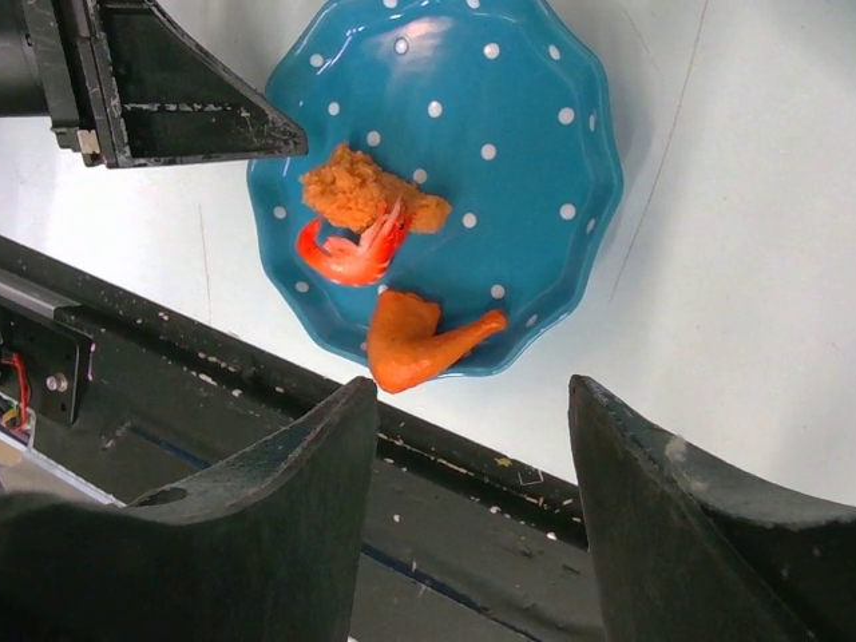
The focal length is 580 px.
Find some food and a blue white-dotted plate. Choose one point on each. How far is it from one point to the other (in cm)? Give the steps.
Food: pixel (353, 190), depth ~ 26.8 cm
Blue white-dotted plate: pixel (455, 86), depth ~ 27.8 cm
Gap in the image plane ~ 7.1 cm
Depth gap = 27.8 - 26.8 = 1.0 cm
Distance = sqrt(gap in the image plane**2 + depth gap**2) = sqrt(7.1**2 + 1.0**2) = 7.2 cm
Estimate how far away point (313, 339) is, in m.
0.31
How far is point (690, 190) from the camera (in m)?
0.25
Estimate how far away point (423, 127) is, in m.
0.29
